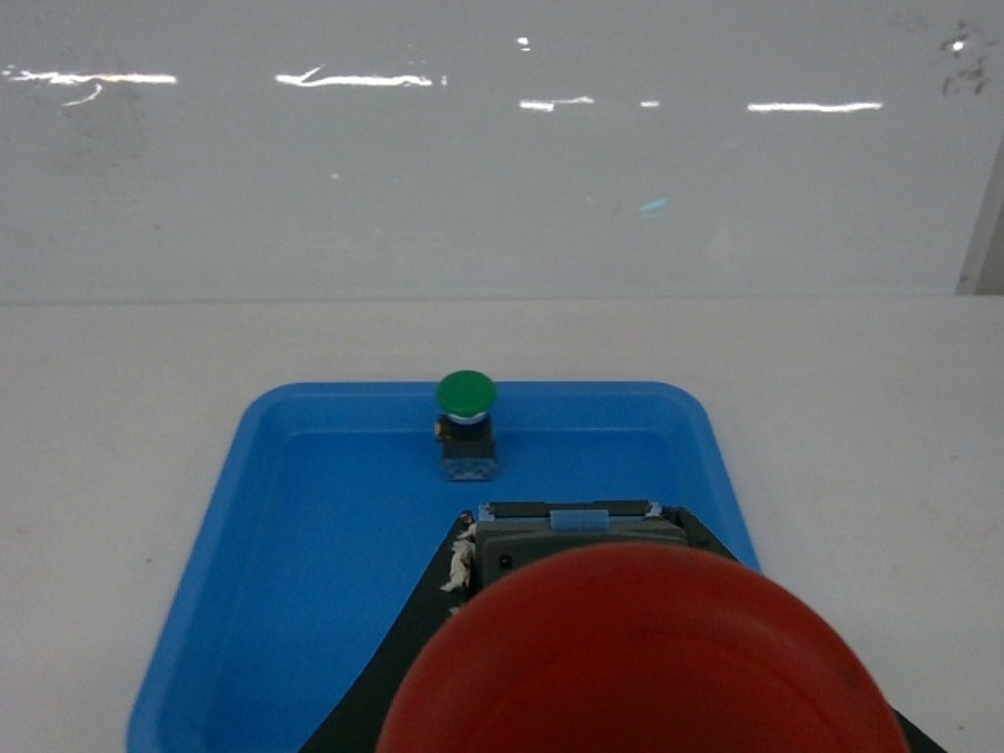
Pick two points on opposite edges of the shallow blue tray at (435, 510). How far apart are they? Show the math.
True span ≈ 35.7 cm
Edges: (167, 616), (701, 407)
Apparent span = √((701 - 167)² + (616 - 407)²) = 573 px
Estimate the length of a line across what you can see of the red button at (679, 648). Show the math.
True span ≈ 4.5 cm
Edges: (424, 648), (851, 648)
Apparent span = 851 - 424 = 427 px
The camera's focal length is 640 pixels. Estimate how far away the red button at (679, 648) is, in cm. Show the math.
Distance = focal length × true span / apparent span = 640 × 4.5 / 427 = 6.7 cm
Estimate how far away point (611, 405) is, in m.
0.47
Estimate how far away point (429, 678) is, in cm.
6.4
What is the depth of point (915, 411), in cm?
51.0
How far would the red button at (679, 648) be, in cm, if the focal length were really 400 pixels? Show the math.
Distance = focal length × true span / apparent span = 400 × 4.5 / 427 = 4.2 cm
